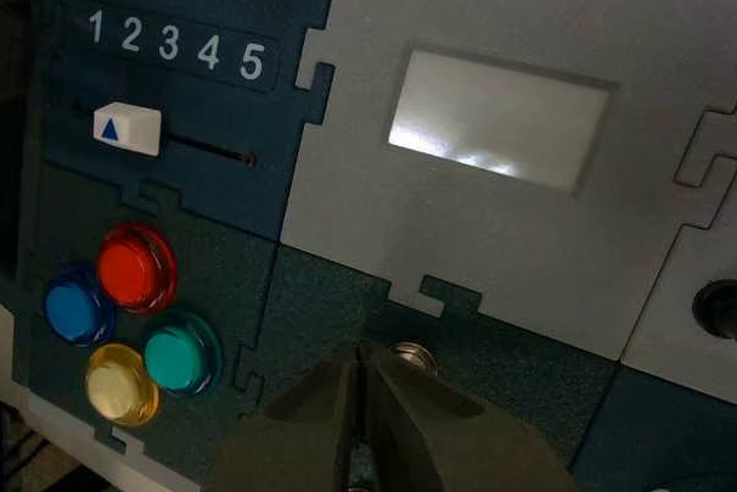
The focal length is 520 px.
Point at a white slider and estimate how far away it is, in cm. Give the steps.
Pixel: (127, 128)
Edge pixels: (93, 120), (161, 134)
Span in pixels = sqrt((161 - 93)**2 + (134 - 120)**2) = 69 px
Actual span ~ 2.0 cm
Depth = focal length * actual span / span in pixels = 520 * 2.0 / 69 = 15.1 cm
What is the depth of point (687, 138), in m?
0.117
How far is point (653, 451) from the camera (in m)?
0.133
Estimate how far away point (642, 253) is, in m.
0.125
